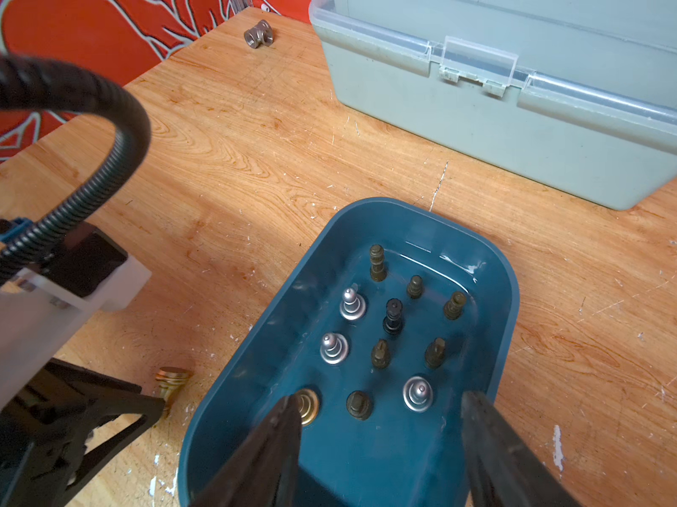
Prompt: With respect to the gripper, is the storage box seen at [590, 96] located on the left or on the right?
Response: Looks like right.

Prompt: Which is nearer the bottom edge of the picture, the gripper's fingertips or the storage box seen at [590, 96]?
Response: The gripper's fingertips are nearer the bottom of the picture than the storage box seen at [590, 96].

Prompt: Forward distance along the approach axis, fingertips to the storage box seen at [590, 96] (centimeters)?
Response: The storage box seen at [590, 96] is 20.9 centimeters ahead.

